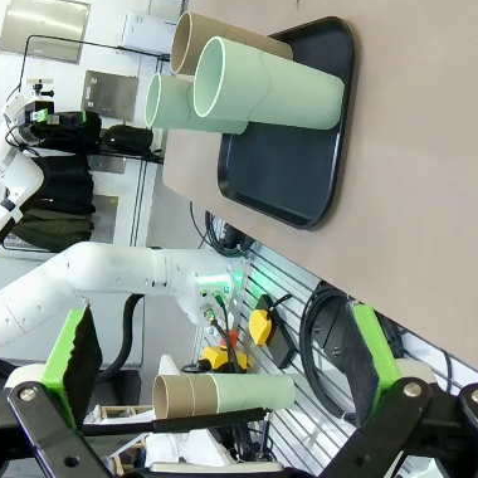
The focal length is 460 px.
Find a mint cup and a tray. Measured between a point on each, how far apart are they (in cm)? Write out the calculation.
Mint cup: pixel (244, 84), depth ≈ 43.9 cm
Tray: pixel (279, 170), depth ≈ 62.7 cm
Gap in the image plane ≈ 9.9 cm
Depth gap = 62.7 - 43.9 = 18.8 cm
Straight-line distance = sqrt(gap in the image plane^2 + depth gap^2) = sqrt(9.9^2 + 18.8^2) = 21.2 cm
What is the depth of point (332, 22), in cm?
51.1
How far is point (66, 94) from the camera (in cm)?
414.2
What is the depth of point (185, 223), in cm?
364.4
